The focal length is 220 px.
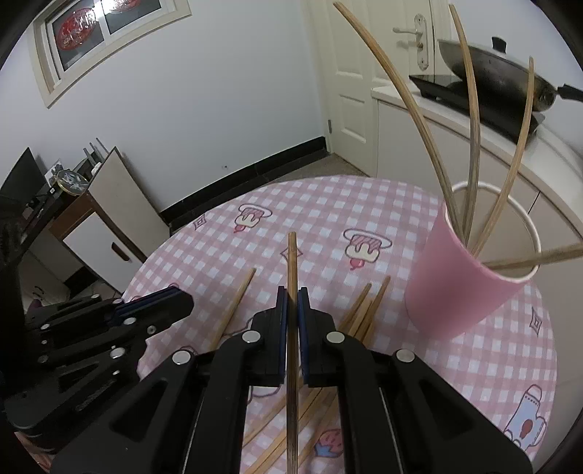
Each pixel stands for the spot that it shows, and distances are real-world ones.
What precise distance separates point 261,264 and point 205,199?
147.3 cm

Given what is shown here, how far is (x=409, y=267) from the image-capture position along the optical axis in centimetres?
20.1

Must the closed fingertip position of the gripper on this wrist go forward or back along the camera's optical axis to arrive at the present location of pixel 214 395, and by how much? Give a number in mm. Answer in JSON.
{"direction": "back", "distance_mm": 80}

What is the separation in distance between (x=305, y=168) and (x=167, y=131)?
992 mm

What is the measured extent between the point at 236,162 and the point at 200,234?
1.337 m

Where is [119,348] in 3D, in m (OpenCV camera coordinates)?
(-0.079, 0.051, 0.072)

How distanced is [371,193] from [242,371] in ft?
0.882

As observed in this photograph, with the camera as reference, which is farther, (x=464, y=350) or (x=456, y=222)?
(x=464, y=350)

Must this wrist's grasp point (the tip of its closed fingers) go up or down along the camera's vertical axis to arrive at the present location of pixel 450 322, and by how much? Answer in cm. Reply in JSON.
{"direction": "down", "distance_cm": 2.4}

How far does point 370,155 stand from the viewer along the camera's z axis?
1.261 metres

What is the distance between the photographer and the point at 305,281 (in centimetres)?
21.8

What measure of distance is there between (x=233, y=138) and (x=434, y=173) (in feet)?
4.314

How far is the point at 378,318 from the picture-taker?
17.7 centimetres

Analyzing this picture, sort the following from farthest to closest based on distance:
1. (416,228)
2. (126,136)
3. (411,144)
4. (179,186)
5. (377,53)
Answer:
(179,186) > (126,136) > (411,144) > (416,228) > (377,53)

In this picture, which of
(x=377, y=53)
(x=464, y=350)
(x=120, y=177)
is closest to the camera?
(x=377, y=53)

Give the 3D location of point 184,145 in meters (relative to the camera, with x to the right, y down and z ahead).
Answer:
(-0.678, -0.590, 1.239)

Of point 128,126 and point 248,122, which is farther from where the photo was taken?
point 248,122

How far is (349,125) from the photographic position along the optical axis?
1288mm

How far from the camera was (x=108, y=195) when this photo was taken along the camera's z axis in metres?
0.751

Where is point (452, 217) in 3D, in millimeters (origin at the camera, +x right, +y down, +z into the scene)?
(95, -12, 106)

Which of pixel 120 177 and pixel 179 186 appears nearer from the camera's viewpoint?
pixel 120 177

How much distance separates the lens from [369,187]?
28.6 cm

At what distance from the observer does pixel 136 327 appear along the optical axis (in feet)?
0.295

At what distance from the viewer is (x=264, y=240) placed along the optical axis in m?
0.263

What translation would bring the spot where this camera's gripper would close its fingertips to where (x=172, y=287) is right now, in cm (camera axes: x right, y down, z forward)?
(-8.2, -0.2, 0.8)

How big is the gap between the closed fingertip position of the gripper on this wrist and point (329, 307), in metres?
0.079

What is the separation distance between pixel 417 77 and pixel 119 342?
1.844ft
